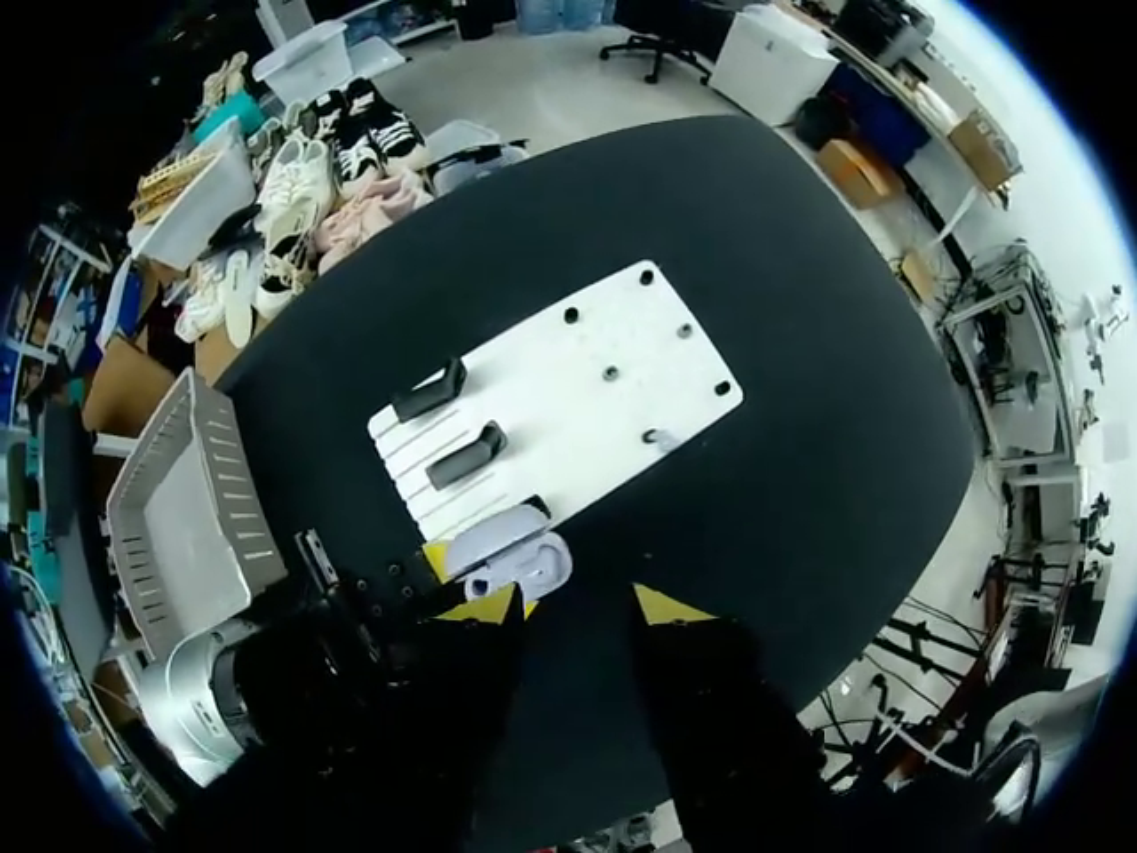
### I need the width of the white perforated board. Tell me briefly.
Looks like 0.159 meters.

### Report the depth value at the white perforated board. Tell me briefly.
It's 0.302 meters away.

